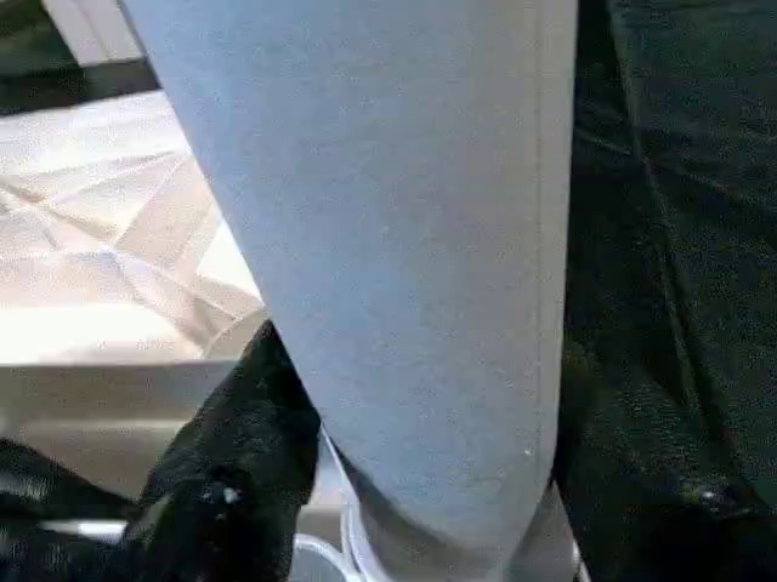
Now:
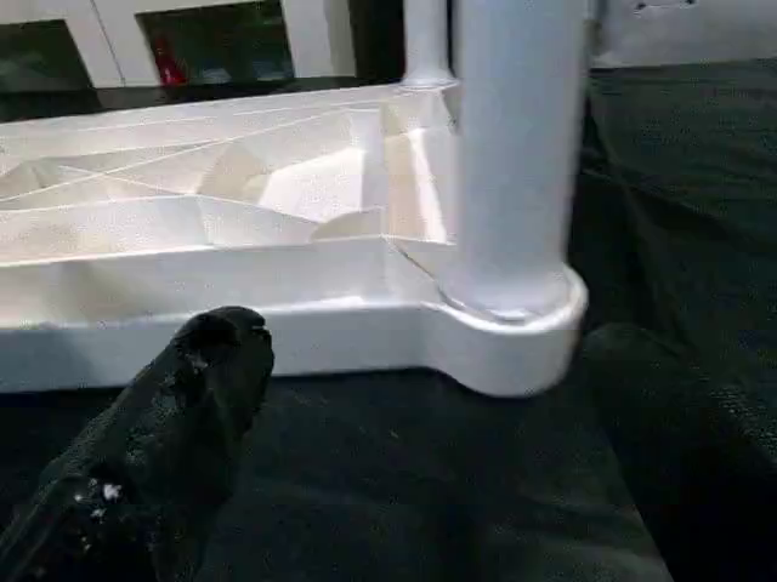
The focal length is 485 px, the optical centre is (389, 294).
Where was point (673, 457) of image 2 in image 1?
on the gripper
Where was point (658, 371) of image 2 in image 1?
on the gripper
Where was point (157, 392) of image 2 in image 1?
on the gripper
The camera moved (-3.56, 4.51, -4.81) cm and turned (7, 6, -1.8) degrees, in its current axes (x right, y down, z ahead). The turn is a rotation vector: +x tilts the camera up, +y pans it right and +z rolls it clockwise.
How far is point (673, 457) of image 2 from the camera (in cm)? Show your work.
Match in image 1: it moves with the camera, so can't triangulate
Depth by eye ≈ 6.8 cm
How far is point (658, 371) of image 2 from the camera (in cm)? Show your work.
Match in image 1: it moves with the camera, so can't triangulate
Depth by eye ≈ 7.5 cm
